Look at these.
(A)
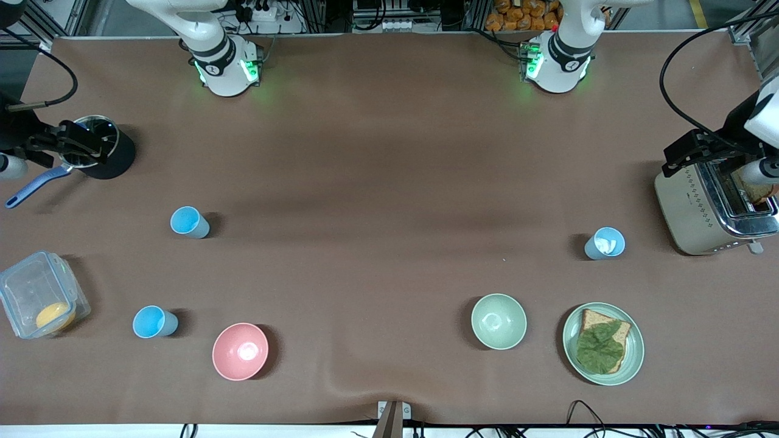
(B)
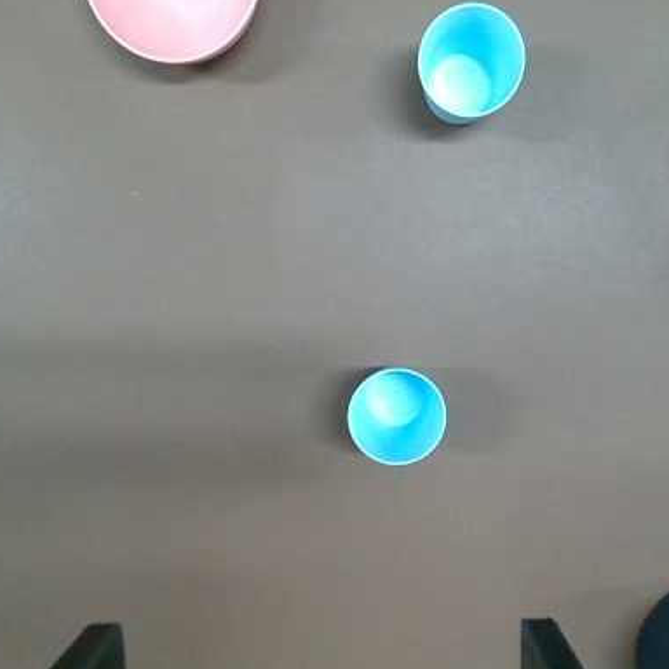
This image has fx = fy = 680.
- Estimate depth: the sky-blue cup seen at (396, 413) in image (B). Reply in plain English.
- The sky-blue cup seen at (396, 413) in image (B) sits 59.8 cm from the camera.
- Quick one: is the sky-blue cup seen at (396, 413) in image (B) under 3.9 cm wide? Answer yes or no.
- no
